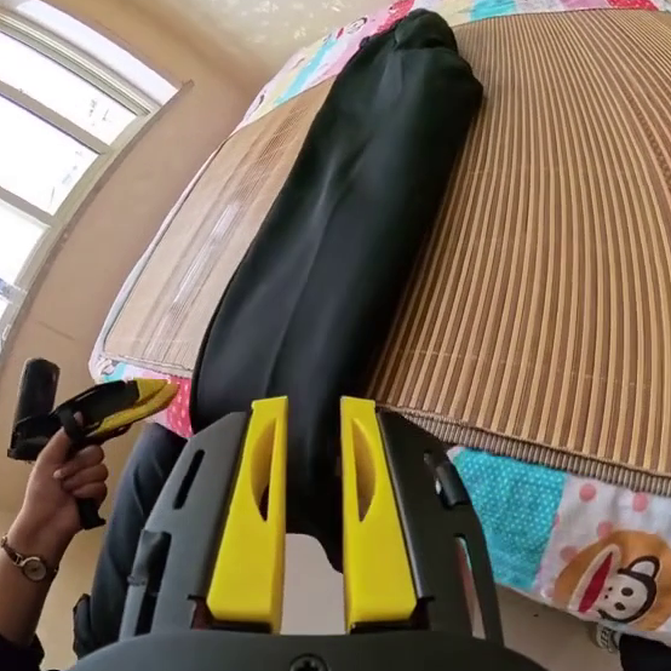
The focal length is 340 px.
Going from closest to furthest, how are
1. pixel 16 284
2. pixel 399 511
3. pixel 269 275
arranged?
pixel 399 511 < pixel 269 275 < pixel 16 284

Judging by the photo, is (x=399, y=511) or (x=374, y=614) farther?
(x=399, y=511)

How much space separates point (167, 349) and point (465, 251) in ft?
1.357

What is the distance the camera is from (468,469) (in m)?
0.150

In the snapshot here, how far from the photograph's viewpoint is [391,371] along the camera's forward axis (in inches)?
8.09

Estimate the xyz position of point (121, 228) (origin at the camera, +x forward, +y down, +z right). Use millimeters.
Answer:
(1213, -481, -855)

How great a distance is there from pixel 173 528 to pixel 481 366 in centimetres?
16.2

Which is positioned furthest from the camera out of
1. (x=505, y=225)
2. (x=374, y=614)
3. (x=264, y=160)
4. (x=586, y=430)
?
(x=264, y=160)

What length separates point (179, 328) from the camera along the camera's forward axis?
1.531 ft

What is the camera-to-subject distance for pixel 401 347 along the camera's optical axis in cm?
21.1

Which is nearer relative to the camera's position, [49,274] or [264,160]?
[264,160]

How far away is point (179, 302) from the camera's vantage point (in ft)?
1.709

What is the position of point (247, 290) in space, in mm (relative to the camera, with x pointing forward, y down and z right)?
(339, -48, -88)

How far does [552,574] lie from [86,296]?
1.505m

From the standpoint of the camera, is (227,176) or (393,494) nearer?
(393,494)

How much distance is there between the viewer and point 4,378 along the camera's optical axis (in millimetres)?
896

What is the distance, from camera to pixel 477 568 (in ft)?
0.193

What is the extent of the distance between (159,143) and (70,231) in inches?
21.85

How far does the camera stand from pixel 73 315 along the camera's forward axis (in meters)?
1.090

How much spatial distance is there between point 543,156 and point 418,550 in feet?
0.968

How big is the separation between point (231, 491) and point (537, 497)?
0.132 metres

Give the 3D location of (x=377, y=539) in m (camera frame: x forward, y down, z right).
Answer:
(0.065, 0.044, 0.010)

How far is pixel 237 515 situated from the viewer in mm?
68
